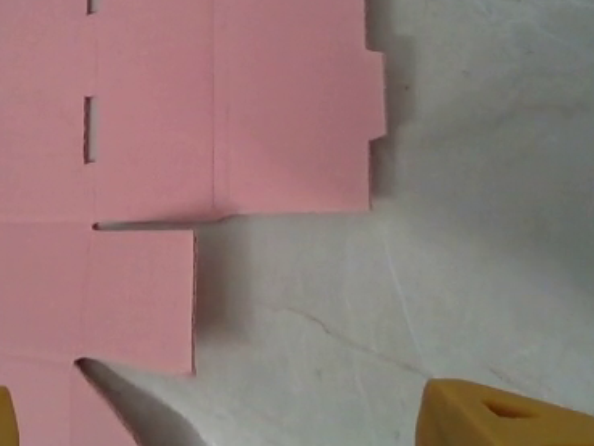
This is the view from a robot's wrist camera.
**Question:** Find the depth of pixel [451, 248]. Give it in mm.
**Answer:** 141 mm

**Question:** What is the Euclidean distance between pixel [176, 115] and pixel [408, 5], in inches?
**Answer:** 2.6 in

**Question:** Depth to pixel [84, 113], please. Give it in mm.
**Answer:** 183 mm

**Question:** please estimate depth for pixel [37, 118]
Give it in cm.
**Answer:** 19.1 cm

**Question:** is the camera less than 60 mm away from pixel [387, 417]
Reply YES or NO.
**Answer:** NO

